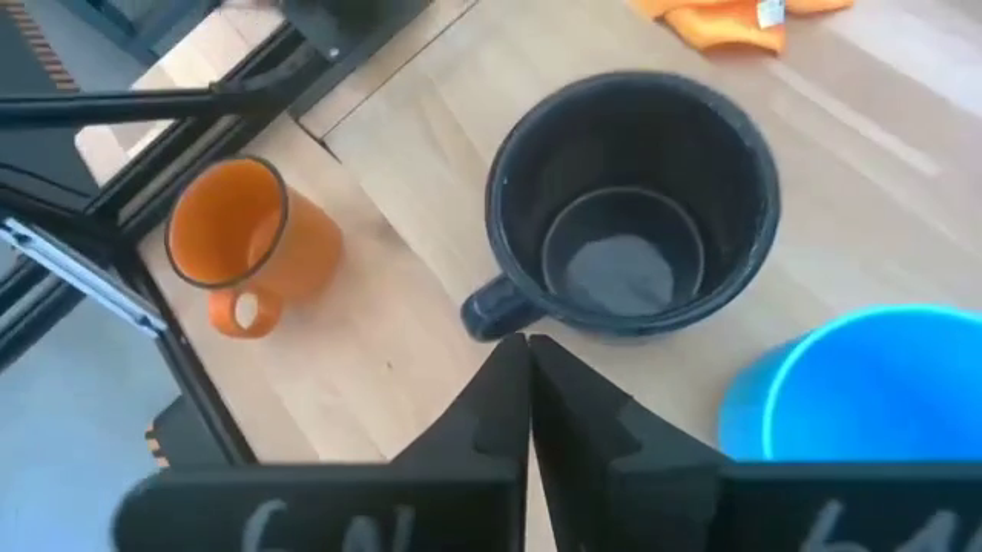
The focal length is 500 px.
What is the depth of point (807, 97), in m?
0.410
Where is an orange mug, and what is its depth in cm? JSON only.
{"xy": [253, 239], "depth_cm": 47.4}
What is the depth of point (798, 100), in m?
0.411
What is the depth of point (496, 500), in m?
0.034
